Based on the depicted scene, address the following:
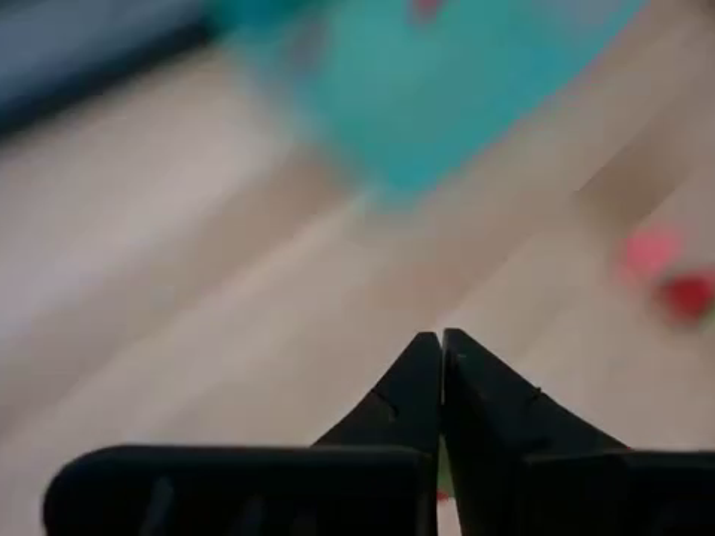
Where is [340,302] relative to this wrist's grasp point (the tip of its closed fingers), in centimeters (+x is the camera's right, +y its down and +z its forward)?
(-2.8, 0.0, 17.1)

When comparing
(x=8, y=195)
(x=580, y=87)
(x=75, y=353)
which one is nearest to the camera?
(x=75, y=353)

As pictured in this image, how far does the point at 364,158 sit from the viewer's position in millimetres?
323

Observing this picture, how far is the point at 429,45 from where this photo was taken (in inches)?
14.78

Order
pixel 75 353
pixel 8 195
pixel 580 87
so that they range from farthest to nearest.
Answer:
pixel 580 87, pixel 8 195, pixel 75 353

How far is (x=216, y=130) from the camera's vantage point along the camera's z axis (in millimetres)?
319

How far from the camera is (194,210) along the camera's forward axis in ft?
0.96

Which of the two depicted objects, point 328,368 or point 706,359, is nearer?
point 328,368

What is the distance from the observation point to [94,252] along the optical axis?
27.6 cm

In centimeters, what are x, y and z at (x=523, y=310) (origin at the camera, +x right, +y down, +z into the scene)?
(10.2, 2.6, 29.0)

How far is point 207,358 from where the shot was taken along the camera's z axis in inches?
10.17

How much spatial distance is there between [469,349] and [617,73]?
15.69 inches

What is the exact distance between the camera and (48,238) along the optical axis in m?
0.28

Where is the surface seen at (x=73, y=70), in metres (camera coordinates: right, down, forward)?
(-0.177, -0.123, 0.315)

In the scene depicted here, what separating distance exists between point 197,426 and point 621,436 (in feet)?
0.76

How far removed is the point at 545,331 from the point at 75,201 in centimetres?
28.6

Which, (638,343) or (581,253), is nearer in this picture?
(638,343)

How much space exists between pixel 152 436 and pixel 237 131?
7.48 inches

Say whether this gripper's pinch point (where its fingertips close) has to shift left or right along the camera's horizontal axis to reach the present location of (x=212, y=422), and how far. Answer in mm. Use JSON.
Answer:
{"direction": "left", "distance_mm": 90}

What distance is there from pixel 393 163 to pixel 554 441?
28.1cm

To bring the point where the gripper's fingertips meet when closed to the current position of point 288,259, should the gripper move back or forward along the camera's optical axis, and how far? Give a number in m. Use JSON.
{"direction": "forward", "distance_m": 0.179}

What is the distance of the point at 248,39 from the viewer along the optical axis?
351mm

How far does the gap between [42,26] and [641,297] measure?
1.427 ft

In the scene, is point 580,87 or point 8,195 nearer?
point 8,195

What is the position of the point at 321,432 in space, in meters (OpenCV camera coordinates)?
(-0.018, 0.085, 0.248)

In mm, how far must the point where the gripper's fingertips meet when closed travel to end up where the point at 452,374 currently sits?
25

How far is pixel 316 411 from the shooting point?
0.25 m
